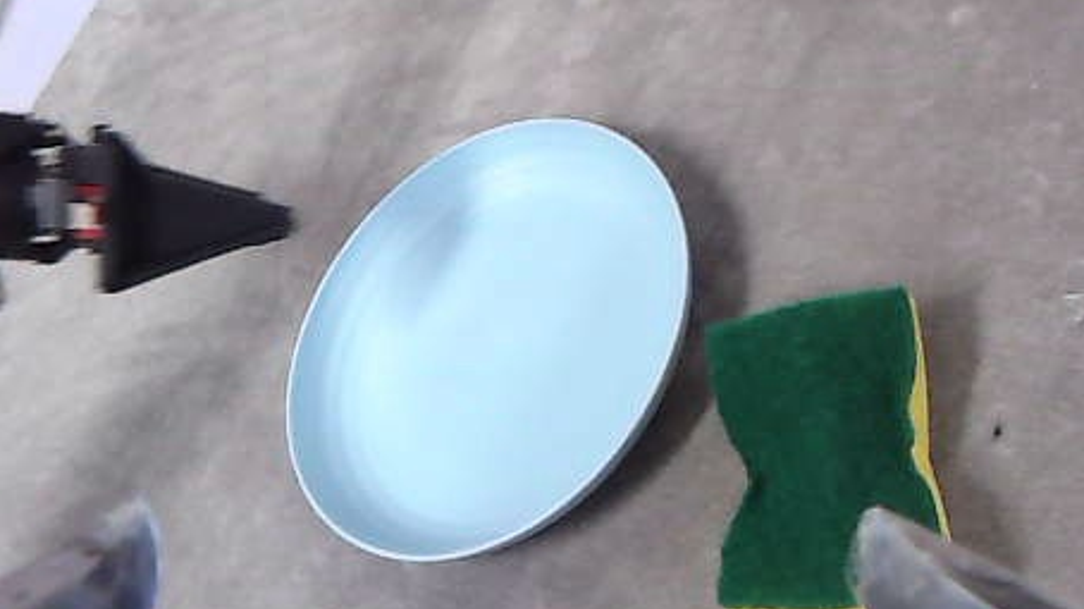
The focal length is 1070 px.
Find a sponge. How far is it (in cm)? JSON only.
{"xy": [820, 390], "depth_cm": 33.3}
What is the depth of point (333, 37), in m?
0.654
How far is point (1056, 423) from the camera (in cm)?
32.3
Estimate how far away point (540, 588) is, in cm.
40.1
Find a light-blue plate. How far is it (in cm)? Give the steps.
Pixel: (485, 349)
Endpoints: (319, 512), (658, 173)
Apparent span = √((658 − 319)² + (512 − 173)²) = 479 px
True span ≈ 19.5 cm
Distance = focal length × true span / apparent span = 1070 × 19.5 / 479 = 43.6 cm
